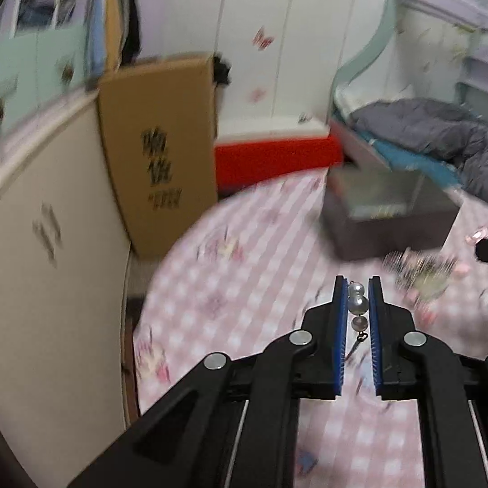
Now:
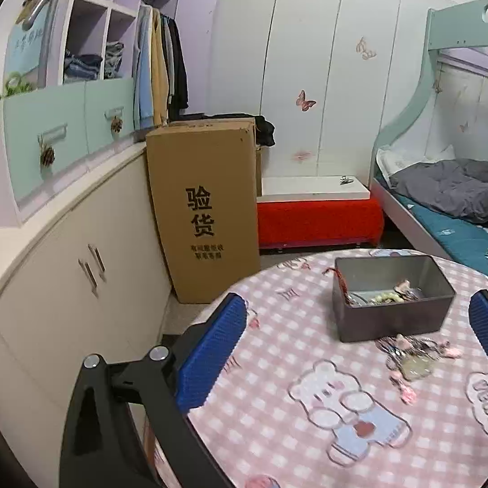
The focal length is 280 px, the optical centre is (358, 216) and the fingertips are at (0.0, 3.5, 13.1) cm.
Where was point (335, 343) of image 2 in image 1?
[337, 262]
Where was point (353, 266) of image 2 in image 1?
[346, 178]
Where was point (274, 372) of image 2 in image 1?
[271, 309]
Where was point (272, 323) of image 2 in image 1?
[259, 250]
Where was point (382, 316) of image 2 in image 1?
[384, 230]
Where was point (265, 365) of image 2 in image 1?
[258, 299]
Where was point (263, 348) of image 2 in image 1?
[252, 281]
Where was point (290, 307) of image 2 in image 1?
[276, 230]
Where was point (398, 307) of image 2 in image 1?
[400, 220]
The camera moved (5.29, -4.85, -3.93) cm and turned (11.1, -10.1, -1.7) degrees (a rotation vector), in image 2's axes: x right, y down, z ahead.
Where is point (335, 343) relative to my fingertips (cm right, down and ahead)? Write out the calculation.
In image 1: (337, 262)
Lens distortion: large, but it mostly cancels out here
Without the rotation = (337, 262) rotated by (-11.1, 10.1, 1.7) degrees = (385, 321)
Parallax in x = 385 - 335 = 50 px
Pixels from centre = 385 - 358 = 27 px
Depth = (focal length × move right - pixels from centre × move ahead) / parallax = (280 × 5.29 - 27 × (-3.93)) / 50 = (1481.2 - (-106.11)) / 50 = 1587.31 / 50 = 31.7 cm
Right of the camera ≈ -2.8 cm
Down from the camera ≈ 15.7 cm
Offset = (right, down, depth) - fingertips = (-2.8, 15.7, 31.7) - (0.0, 3.5, 13.1) = (-2.8, 12.2, 18.6) cm
Between the fingers? no
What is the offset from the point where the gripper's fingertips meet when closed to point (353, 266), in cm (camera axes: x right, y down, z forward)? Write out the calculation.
In image 1: (346, 178)
Lens distortion: small
Without the rotation = (346, 178) rotated by (-11.1, 10.1, 1.7) degrees = (396, 233)
Parallax in x = 396 - 353 = 43 px
Pixels from centre = 396 - 358 = 38 px
Depth = (focal length × move right - pixels from centre × move ahead) / parallax = (280 × 5.29 - 38 × (-3.93)) / 43 = (1481.2 - (-149.34)) / 43 = 1630.54 / 43 = 37.9 cm
Right of the camera = (x - centre x) × depth / focal length = (353 - 358) × 37.9 / 280 = -0.7 cm
Down from the camera = (y - centre y) × depth / focal length = (266 - 216) × 37.9 / 280 = 6.8 cm
Offset = (right, down, depth) - fingertips = (-0.7, 6.8, 37.9) - (0.0, 3.5, 13.1) = (-0.7, 3.3, 24.8) cm
Between the fingers? no
